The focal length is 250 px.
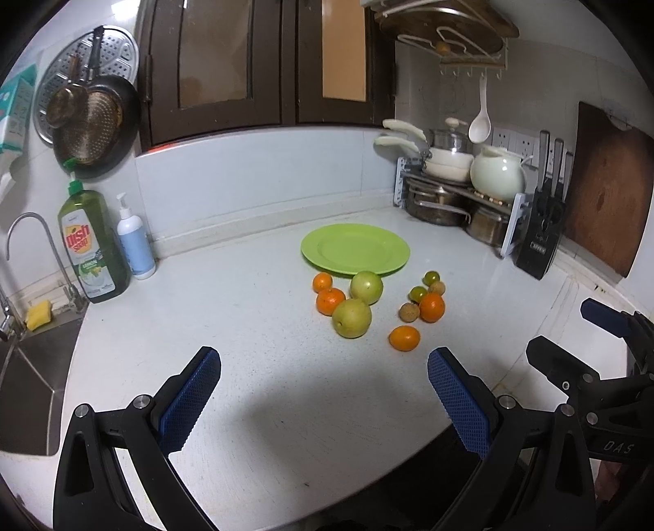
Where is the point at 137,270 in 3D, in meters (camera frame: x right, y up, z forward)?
(-0.388, 0.013, 0.419)

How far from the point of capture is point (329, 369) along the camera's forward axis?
28.1cm

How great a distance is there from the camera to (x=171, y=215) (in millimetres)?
489

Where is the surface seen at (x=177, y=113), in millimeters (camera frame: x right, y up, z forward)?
(-346, 386, 424)

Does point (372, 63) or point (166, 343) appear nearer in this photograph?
point (166, 343)

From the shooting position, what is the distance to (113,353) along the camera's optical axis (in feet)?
0.89

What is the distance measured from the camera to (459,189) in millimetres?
559

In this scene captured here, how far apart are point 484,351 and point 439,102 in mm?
738

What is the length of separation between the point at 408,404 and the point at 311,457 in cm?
11.8

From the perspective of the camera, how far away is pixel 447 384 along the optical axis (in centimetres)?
8.5

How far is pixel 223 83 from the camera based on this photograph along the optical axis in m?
0.45

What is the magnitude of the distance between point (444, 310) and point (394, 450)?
214 mm

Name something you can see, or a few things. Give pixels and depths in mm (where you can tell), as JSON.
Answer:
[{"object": "empty green plate", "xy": [356, 248], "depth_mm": 526}, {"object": "wooden board", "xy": [609, 192]}]

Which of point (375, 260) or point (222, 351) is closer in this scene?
point (222, 351)

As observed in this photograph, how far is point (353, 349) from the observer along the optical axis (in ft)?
1.01

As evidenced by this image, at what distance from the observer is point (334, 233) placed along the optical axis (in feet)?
1.87

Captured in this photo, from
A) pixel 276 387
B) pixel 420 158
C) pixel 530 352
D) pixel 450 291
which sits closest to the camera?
pixel 530 352

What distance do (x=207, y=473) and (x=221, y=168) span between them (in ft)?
1.84
